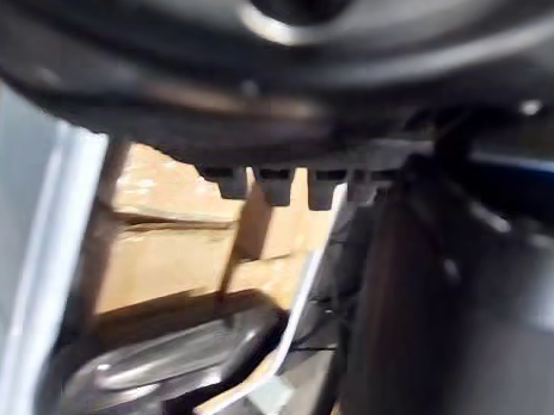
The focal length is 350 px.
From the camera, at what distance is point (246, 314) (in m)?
0.44

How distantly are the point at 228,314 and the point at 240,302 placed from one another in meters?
0.02

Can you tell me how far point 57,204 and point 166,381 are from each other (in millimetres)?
225

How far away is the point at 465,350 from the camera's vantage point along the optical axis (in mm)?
44

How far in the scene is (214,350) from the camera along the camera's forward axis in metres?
0.43

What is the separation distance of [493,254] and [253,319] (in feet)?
1.45

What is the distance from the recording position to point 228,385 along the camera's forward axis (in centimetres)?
48.2

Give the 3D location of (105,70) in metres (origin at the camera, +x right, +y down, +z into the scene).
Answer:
(-0.024, -0.019, 0.053)

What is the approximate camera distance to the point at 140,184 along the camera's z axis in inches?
12.32

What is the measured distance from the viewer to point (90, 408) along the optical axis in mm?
347

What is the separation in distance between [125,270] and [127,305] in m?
0.04

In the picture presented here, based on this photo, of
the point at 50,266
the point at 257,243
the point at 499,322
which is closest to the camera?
the point at 499,322

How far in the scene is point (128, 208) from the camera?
31.4 centimetres

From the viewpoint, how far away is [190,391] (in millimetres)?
432

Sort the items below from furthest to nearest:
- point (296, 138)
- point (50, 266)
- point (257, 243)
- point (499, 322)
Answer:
point (257, 243)
point (50, 266)
point (296, 138)
point (499, 322)

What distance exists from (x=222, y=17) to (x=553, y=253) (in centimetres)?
5.0

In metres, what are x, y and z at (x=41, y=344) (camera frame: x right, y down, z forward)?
(-0.200, 0.117, 0.319)

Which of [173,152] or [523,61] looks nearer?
[523,61]

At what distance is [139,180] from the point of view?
0.31 m

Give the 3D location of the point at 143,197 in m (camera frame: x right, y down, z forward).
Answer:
(-0.113, -0.008, 0.319)

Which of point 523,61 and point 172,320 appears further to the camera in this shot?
point 172,320

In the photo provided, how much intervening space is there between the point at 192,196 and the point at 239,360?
0.25 m

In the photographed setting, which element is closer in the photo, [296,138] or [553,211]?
[553,211]
